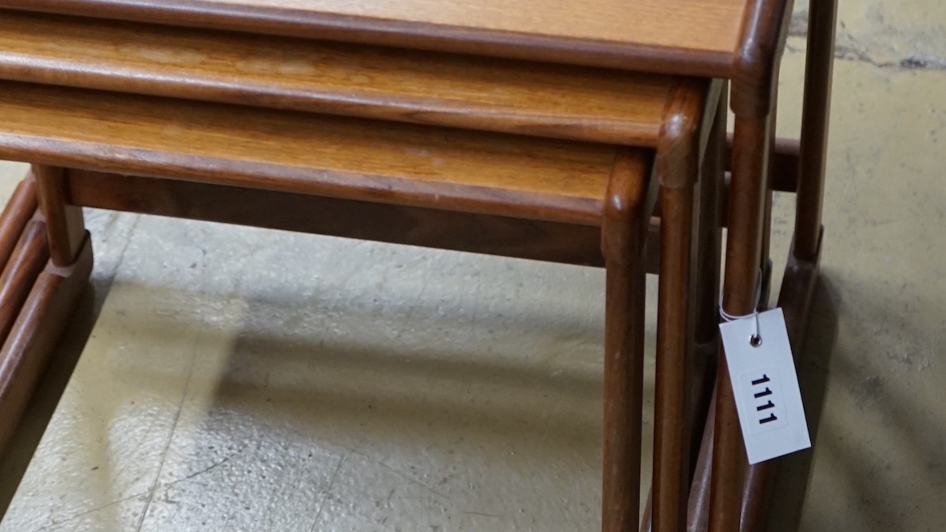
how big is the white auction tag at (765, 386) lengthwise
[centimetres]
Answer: About 7cm.
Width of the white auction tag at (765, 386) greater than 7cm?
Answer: No.
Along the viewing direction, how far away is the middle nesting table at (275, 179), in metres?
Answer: About 1.36m.
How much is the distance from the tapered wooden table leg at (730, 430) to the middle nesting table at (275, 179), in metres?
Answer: About 0.29m.
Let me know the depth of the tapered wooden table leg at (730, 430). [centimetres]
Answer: About 146cm.
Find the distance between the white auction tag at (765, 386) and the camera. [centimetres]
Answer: About 141cm.
